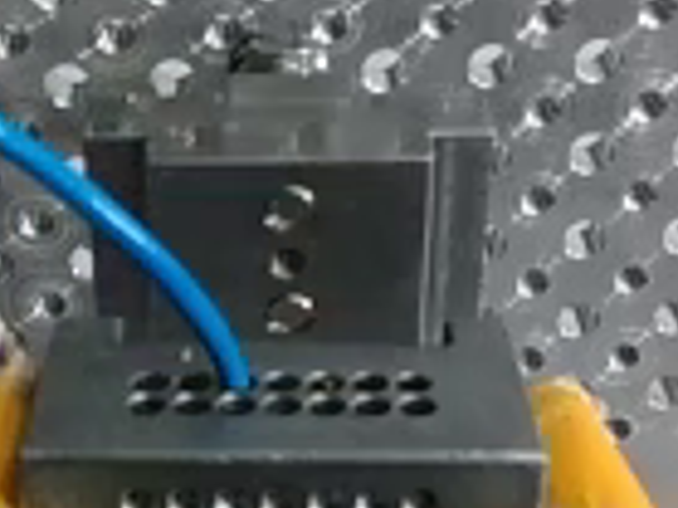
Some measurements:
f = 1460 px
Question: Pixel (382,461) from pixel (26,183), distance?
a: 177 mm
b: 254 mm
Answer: a: 177 mm

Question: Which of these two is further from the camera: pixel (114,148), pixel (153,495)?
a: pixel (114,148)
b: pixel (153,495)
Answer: a: pixel (114,148)

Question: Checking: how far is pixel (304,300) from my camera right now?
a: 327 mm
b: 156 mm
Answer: b: 156 mm

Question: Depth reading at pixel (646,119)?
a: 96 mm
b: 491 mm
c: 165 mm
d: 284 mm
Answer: d: 284 mm

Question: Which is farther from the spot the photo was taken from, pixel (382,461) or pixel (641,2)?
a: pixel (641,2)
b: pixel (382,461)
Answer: a: pixel (641,2)

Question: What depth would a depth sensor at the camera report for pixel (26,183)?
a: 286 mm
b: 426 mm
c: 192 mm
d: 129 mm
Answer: a: 286 mm

